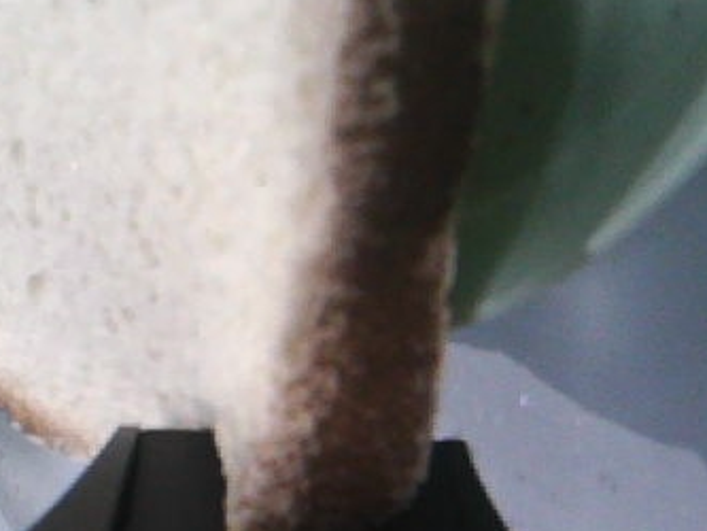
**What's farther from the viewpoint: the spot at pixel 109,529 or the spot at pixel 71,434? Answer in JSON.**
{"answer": "spot at pixel 71,434"}

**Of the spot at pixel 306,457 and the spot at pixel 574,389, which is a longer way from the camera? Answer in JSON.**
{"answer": "spot at pixel 574,389"}

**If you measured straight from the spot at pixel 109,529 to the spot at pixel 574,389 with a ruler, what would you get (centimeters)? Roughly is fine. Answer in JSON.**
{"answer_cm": 6}

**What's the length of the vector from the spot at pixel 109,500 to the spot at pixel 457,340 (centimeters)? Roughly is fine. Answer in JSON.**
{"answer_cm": 6}

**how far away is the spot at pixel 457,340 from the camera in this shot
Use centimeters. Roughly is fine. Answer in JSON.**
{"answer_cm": 14}

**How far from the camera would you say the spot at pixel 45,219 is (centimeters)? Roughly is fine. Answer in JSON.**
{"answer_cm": 14}

